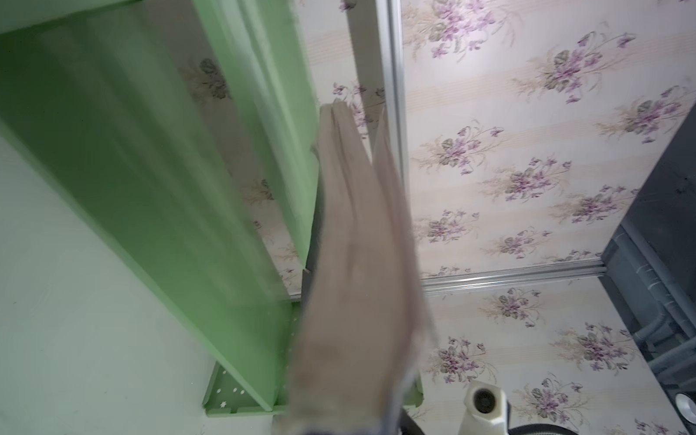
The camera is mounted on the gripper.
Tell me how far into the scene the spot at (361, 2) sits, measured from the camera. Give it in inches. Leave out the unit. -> 16.9
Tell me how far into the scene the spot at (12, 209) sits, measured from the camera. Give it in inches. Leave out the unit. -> 10.7
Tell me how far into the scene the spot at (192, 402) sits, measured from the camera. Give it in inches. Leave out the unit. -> 17.9
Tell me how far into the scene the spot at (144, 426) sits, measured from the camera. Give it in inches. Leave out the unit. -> 14.5
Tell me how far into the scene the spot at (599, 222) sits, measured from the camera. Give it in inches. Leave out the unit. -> 30.1
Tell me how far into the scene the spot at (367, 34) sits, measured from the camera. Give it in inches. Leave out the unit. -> 18.0
